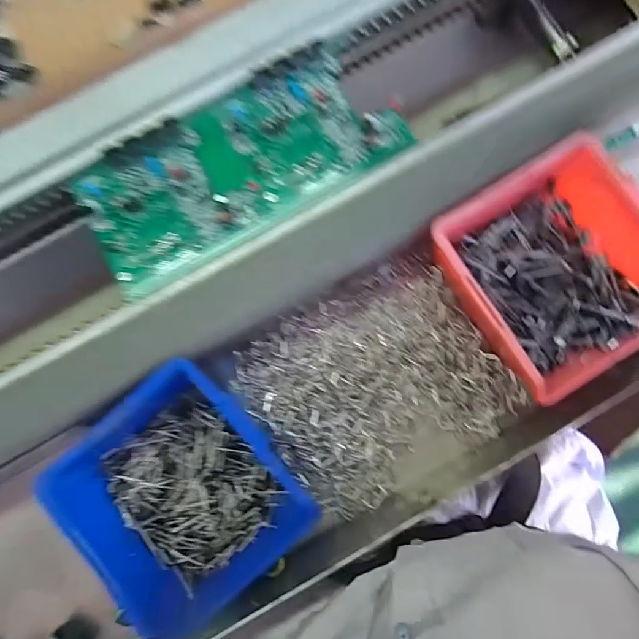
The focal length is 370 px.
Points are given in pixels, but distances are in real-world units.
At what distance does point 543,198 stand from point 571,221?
2.5 cm

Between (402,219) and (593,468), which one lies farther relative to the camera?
(593,468)

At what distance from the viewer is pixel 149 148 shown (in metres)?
0.251

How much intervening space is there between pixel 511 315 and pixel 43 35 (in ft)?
1.233

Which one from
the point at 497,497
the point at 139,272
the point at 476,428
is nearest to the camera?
the point at 139,272

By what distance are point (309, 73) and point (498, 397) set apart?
0.863 feet

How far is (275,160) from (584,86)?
0.679 feet

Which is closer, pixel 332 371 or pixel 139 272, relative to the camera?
pixel 139 272

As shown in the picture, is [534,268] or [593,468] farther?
[593,468]

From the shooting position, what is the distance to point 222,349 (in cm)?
28.3

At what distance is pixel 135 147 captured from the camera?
249 millimetres

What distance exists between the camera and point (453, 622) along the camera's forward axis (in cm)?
17.6

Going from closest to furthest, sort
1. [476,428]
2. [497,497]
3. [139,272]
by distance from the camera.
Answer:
[139,272], [476,428], [497,497]

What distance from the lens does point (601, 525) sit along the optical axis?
34.7cm

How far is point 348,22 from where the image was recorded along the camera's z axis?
26.1 centimetres

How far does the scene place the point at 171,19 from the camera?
0.267 m

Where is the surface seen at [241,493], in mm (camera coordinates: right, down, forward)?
(-53, 118, 253)

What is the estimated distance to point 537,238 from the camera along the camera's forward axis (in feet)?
0.883

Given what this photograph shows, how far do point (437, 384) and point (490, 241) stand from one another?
0.106m

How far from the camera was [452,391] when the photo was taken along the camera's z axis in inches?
10.61

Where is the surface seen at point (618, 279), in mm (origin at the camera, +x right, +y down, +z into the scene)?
(202, -27, 254)

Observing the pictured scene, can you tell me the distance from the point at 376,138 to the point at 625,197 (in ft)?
0.520

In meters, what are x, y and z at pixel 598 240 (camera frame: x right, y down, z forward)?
(0.190, -0.054, 0.254)
